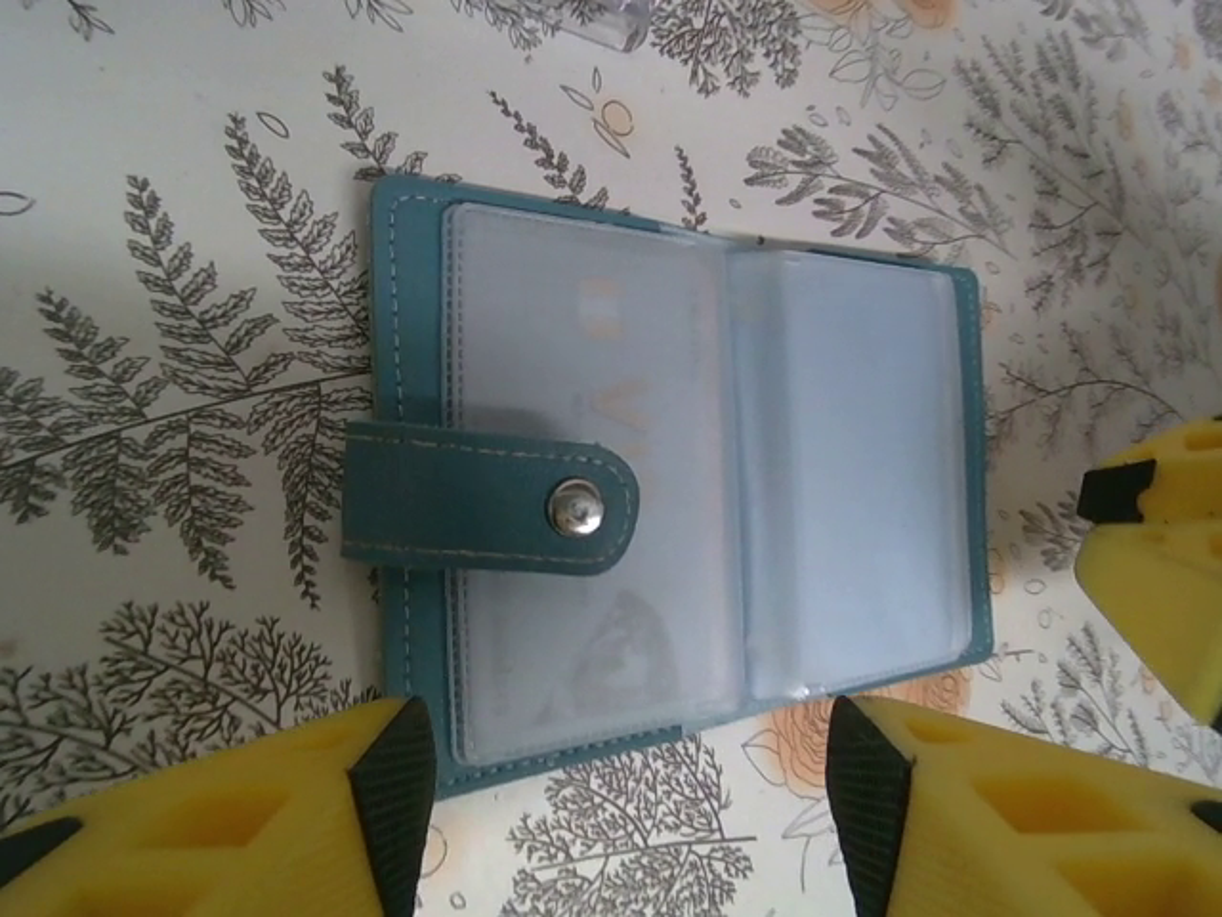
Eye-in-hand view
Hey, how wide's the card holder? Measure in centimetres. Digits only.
10.2

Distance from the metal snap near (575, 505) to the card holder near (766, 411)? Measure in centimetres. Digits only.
5.5

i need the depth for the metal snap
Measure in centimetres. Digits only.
12.1

